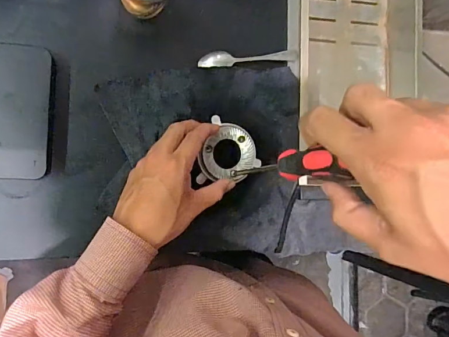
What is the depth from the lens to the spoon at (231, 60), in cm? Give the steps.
Edge pixels: (198, 60), (297, 55)
Physical size across the view ≈ 13.8 cm
Apparent size = sqrt((297 - 198)^2 + (60 - 55)^2) = 99 px
Focal length ≈ 360 px
Distance from the camera = focal length * physical size / apparent size = 360 * 13.8 / 99 = 50.2 cm
